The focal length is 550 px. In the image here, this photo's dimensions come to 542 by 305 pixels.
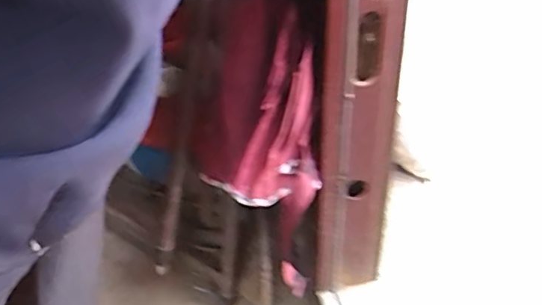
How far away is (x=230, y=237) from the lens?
704mm

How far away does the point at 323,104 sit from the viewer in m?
0.528

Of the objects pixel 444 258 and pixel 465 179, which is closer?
pixel 465 179

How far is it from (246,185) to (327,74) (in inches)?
5.04

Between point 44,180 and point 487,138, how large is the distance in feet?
2.276

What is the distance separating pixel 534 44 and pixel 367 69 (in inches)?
7.70

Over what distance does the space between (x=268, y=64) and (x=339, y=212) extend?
0.188 m

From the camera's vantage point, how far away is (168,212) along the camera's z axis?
64.2 cm

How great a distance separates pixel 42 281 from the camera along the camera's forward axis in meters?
0.378

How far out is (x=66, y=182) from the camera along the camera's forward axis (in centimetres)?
26.4

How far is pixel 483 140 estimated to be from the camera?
0.815 m

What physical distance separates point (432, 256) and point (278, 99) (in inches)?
25.46

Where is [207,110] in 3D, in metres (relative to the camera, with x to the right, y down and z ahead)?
(-0.074, -0.050, 0.637)

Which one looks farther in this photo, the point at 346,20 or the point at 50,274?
the point at 346,20

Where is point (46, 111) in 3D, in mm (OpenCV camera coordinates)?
(-102, -19, 248)

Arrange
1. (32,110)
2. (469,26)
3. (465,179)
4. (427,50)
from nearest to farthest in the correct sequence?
1. (32,110)
2. (469,26)
3. (427,50)
4. (465,179)

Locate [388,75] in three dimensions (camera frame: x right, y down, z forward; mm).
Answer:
(119, -79, 550)

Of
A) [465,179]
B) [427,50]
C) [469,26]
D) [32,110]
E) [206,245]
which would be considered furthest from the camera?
[465,179]

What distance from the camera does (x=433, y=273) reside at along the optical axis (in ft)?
3.461

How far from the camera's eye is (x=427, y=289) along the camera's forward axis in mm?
1069

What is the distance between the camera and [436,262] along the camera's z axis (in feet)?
3.410

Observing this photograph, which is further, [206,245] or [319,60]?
[206,245]

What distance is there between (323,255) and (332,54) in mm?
252
